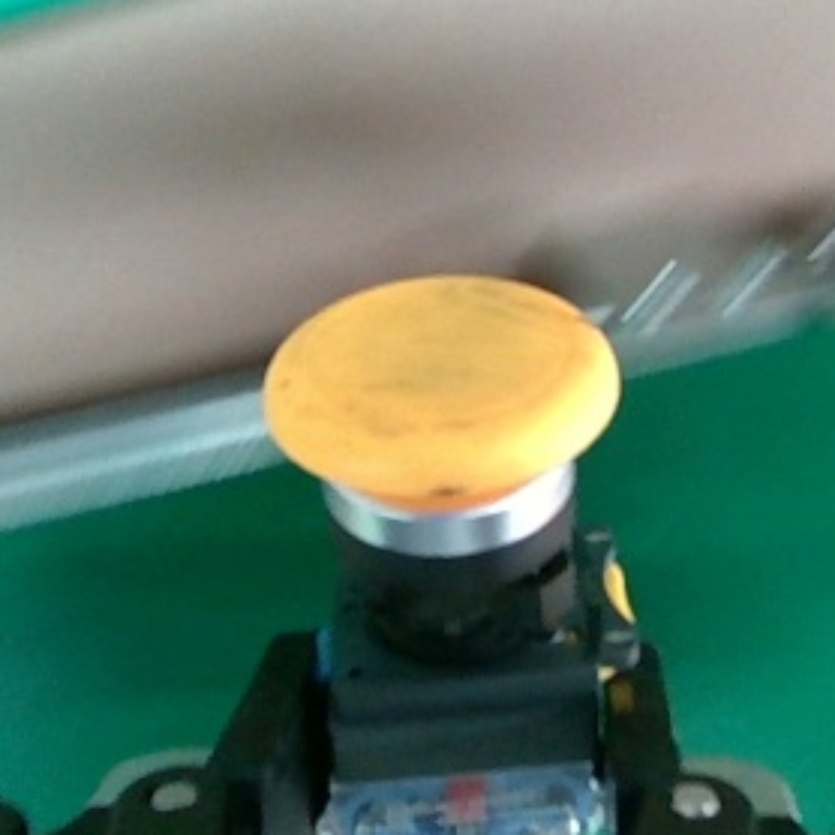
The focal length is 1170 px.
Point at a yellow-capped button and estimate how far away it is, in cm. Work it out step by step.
Pixel: (431, 394)
Opposite edges: (265, 394), (617, 394)
Span in pixels = 617 − 265 = 352 px
Actual span ≈ 4.0 cm
Depth = focal length × actual span ÷ span in pixels = 1170 × 4.0 ÷ 352 = 13.3 cm
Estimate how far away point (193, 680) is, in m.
0.183
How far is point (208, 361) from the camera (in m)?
0.240
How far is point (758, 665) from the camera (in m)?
0.200
